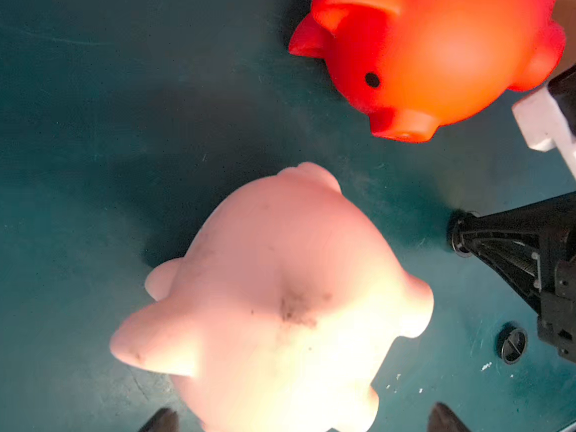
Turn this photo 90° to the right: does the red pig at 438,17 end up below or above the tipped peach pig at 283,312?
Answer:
below
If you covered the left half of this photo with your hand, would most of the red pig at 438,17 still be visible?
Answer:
yes
